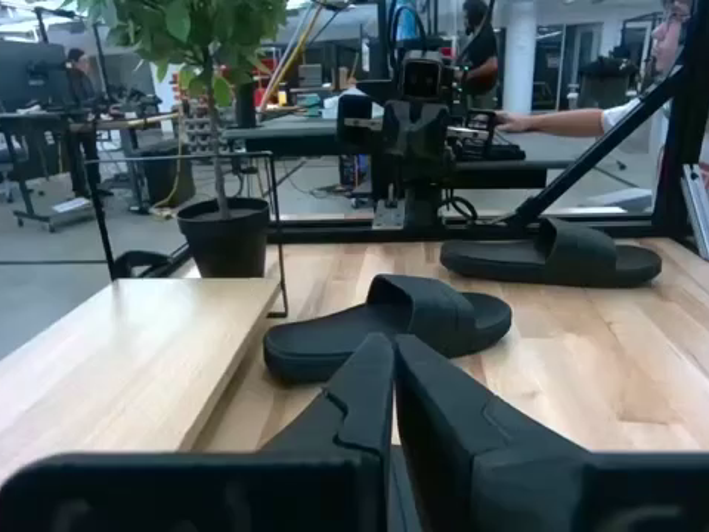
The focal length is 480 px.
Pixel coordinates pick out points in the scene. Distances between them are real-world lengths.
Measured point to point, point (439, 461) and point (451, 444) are 0.007 metres apart.
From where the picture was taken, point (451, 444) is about 0.064 metres away.
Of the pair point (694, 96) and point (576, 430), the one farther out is point (694, 96).
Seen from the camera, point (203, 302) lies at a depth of 0.455 metres.
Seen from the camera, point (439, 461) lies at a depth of 0.069 metres.
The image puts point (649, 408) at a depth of 0.371 metres.
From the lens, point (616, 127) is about 0.697 metres away.
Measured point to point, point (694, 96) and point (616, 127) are 0.101 metres apart.
